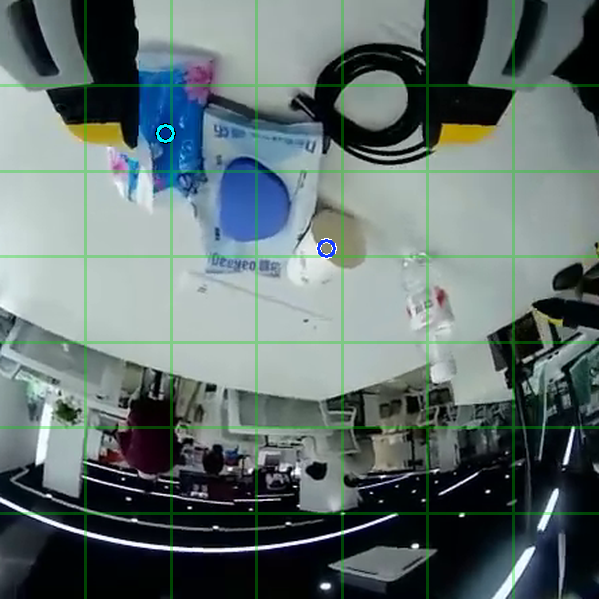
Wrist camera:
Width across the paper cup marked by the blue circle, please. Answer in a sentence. The width across the paper cup marked by the blue circle works out to 65mm.
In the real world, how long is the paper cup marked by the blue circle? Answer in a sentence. The actual length of the paper cup marked by the blue circle is close to 94mm.
